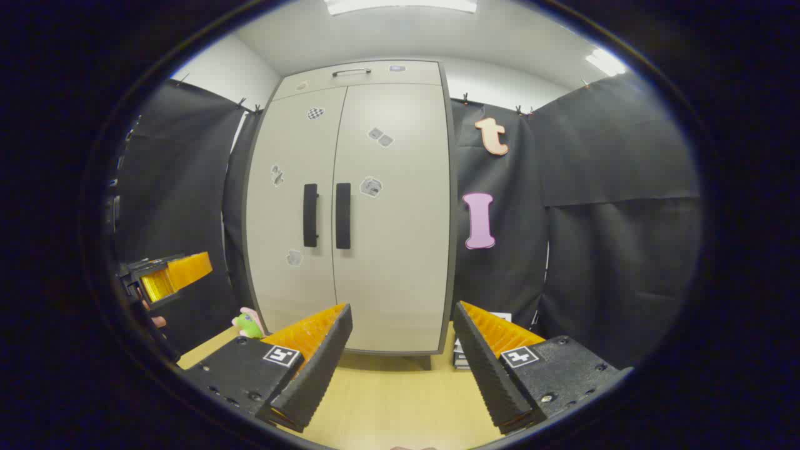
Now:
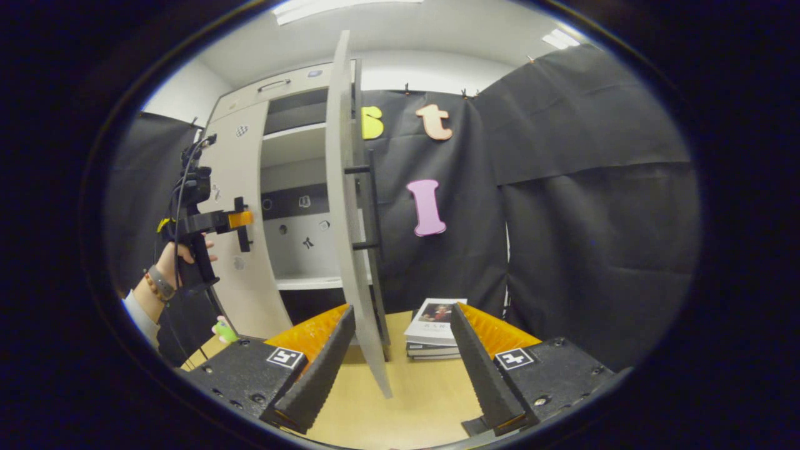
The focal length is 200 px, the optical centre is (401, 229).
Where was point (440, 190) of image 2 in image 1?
[493, 205]
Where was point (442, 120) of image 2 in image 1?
[499, 135]
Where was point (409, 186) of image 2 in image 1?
[465, 198]
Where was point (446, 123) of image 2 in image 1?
[503, 138]
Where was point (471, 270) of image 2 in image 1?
[509, 287]
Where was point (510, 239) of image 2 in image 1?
[549, 259]
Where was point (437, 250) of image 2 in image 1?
[482, 264]
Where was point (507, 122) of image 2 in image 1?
[560, 144]
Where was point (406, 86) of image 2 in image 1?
[465, 96]
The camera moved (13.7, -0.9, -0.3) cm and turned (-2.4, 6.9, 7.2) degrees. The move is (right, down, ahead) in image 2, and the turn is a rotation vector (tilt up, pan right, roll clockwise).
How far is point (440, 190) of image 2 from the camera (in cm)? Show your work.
In image 1: (493, 205)
Lens distortion: too large to triangulate
Depth by eye ≈ 99.9 cm
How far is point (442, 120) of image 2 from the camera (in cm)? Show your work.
In image 1: (499, 135)
Lens distortion: too large to triangulate
Depth by eye ≈ 101.0 cm
